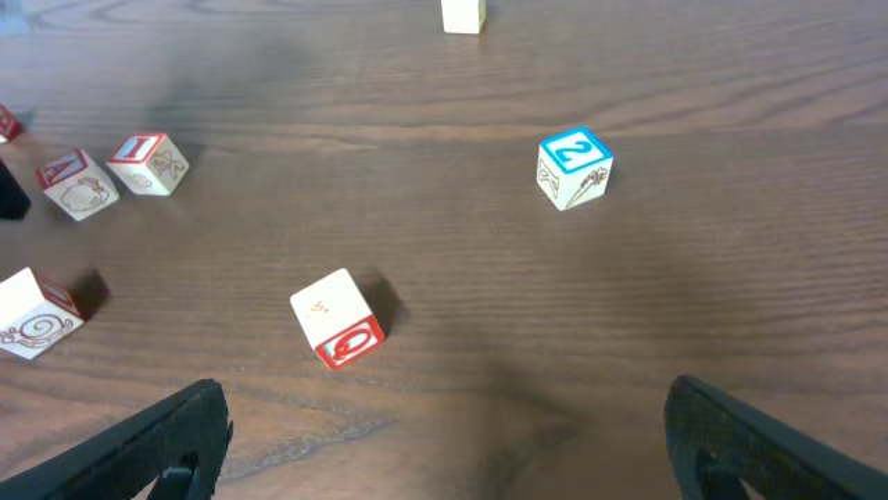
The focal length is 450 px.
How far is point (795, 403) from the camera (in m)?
0.187
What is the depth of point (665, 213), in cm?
25.0
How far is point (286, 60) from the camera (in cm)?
38.8
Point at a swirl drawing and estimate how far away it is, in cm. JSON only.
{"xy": [45, 328], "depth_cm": 23.4}
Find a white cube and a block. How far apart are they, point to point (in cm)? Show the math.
White cube: pixel (575, 161), depth: about 23.8 cm
Block: pixel (335, 314), depth: about 20.6 cm
Difference across the image: about 14.2 cm
Depth difference = 23.8 - 20.6 = 3.2 cm
Distance = sqrt(difference across the image^2 + depth difference^2) = sqrt(14.2^2 + 3.2^2) = 14.6 cm
